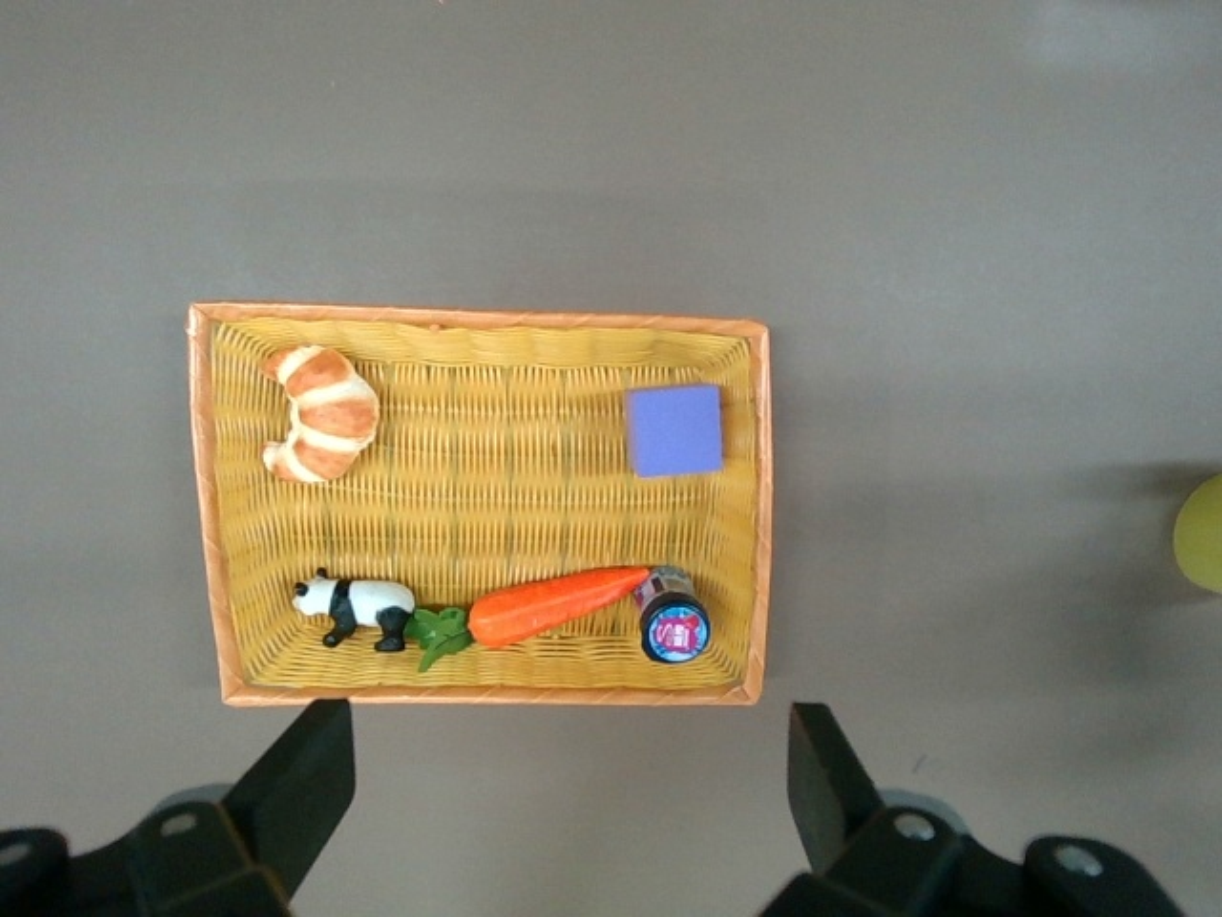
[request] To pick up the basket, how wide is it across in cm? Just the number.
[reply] 27.8
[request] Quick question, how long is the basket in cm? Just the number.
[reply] 39.7
